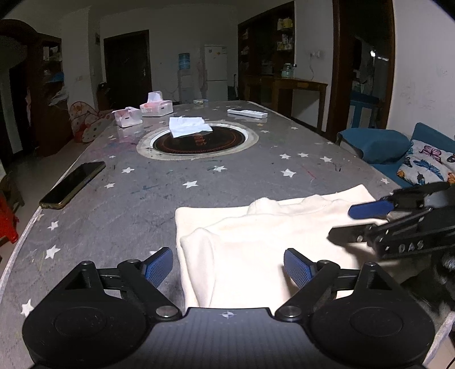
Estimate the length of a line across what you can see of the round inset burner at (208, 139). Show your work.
Physical size ≈ 23.5 cm
Edge pixels: (153, 147), (244, 135)
Size in the image = √((244 - 153)² + (147 - 135)²) = 92 px
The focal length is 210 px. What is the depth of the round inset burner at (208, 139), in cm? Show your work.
Depth = focal length × physical size / size in the image = 210 × 23.5 / 92 = 53.6 cm
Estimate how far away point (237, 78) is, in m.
4.277
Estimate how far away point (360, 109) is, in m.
2.484
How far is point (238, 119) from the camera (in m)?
0.684
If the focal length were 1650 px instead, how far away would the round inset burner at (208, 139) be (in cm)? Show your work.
Depth = focal length × physical size / size in the image = 1650 × 23.5 / 92 = 421.5 cm
